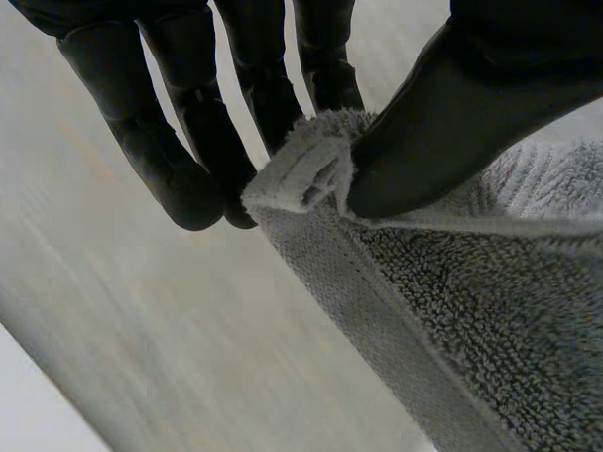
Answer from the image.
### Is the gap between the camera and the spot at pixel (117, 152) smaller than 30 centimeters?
Nope

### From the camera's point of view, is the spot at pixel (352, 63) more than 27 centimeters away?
Yep

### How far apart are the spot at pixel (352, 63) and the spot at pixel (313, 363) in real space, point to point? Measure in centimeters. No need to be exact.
About 43 centimeters apart.

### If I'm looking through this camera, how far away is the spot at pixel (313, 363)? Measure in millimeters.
Roughly 532 millimeters from the viewpoint.

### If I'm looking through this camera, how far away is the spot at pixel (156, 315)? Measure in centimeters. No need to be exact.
52 centimeters, roughly.

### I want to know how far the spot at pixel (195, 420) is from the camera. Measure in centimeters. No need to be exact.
Close to 52 centimeters.

